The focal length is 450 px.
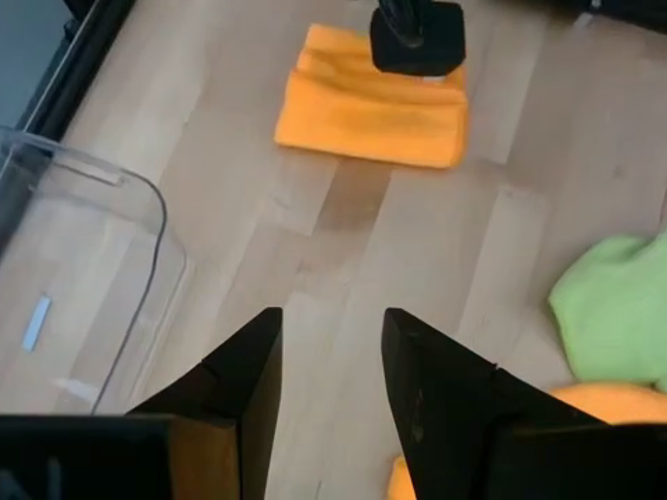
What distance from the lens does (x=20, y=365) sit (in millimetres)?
338

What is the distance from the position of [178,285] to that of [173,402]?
0.323 metres

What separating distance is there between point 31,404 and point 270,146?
0.952 feet

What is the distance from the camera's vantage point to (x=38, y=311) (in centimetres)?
34.8

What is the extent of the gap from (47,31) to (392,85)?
4.483 ft

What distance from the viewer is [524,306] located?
39.0 centimetres

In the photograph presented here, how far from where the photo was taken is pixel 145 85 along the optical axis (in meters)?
0.402

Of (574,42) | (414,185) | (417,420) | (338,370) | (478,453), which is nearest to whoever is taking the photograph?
(478,453)

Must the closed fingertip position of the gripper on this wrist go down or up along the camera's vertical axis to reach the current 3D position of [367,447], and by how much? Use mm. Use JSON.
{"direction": "down", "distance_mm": 134}

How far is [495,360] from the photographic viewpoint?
14.85 inches

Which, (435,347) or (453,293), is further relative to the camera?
(453,293)

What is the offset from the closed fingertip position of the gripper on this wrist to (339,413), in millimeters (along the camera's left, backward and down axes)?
(-4, -246, 109)

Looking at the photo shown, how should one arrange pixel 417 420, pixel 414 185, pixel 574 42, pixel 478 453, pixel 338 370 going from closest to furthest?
pixel 478 453 < pixel 417 420 < pixel 338 370 < pixel 414 185 < pixel 574 42

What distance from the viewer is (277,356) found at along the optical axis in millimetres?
89

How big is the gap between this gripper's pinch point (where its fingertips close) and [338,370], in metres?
0.265

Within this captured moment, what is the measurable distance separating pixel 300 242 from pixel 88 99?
236 millimetres

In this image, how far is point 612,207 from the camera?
418mm

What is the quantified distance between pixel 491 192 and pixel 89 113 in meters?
0.368

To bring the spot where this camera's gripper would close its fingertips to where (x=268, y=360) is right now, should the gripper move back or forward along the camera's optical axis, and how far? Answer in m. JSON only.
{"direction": "back", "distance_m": 0.031}

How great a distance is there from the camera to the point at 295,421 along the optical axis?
35.1 centimetres

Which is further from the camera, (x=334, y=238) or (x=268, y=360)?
(x=334, y=238)

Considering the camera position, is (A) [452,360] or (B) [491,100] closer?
(A) [452,360]

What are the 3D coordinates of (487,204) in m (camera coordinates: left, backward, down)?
(-0.134, -0.408, -0.040)

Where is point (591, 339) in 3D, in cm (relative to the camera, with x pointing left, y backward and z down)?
(-20.5, -37.5, 7.2)

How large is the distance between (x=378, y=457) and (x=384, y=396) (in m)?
0.046

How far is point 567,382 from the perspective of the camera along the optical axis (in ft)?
1.240

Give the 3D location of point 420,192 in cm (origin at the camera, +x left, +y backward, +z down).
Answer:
(-7.6, -40.5, -5.1)
